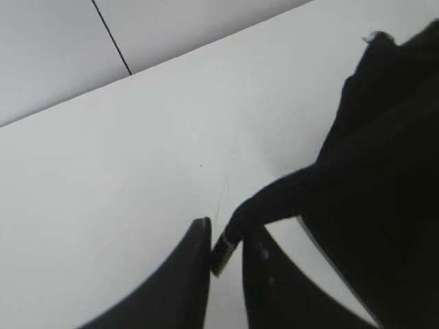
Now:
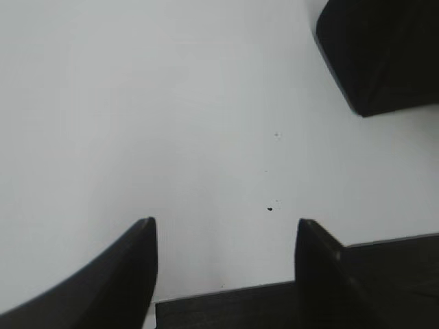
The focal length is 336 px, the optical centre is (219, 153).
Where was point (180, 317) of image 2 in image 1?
out of view
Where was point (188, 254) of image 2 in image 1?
out of view
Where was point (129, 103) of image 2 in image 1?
out of view
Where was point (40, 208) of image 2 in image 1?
out of view
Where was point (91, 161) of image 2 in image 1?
out of view
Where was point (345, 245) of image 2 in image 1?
on the gripper
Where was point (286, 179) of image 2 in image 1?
out of view
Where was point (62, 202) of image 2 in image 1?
out of view
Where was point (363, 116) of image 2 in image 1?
out of view
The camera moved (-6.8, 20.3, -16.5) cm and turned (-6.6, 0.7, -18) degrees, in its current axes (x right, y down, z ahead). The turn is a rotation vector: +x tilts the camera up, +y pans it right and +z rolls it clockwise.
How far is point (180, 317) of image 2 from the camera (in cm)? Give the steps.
In image 1: out of view, so can't triangulate
Depth ≈ 29.3 cm
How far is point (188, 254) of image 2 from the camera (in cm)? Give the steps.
In image 1: out of view, so can't triangulate
Depth ≈ 31.7 cm
